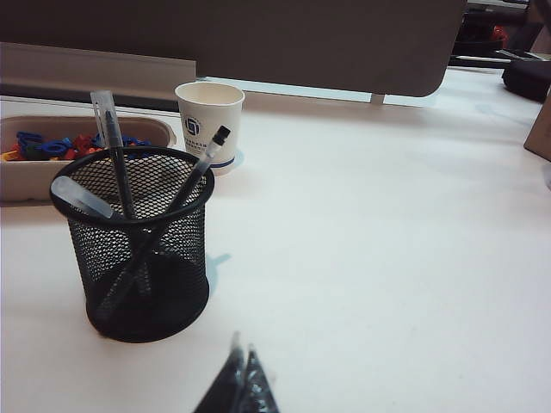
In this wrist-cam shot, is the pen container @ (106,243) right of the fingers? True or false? false
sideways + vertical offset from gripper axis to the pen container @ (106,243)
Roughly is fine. left 9 cm, down 5 cm
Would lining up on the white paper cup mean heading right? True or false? false
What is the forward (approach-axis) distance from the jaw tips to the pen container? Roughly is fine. 10 cm
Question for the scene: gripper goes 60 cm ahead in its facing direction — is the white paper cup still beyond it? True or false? false
